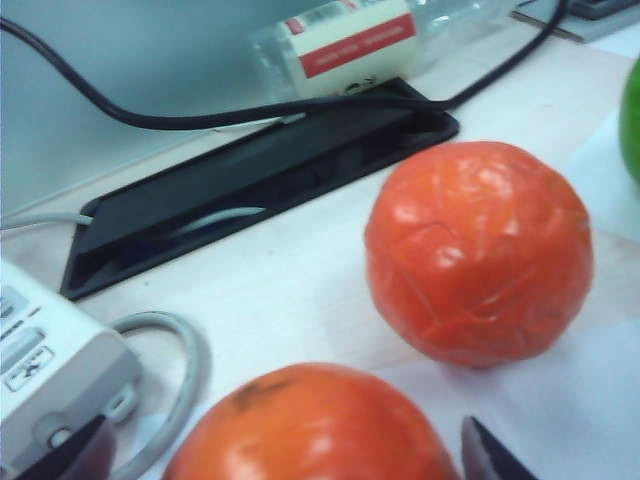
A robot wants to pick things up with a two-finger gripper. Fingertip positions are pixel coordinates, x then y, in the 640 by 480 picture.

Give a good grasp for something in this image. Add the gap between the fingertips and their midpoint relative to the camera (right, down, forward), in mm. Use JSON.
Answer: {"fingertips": [[347, 312], [586, 199]], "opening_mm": 89, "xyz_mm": [46, 5, 151]}

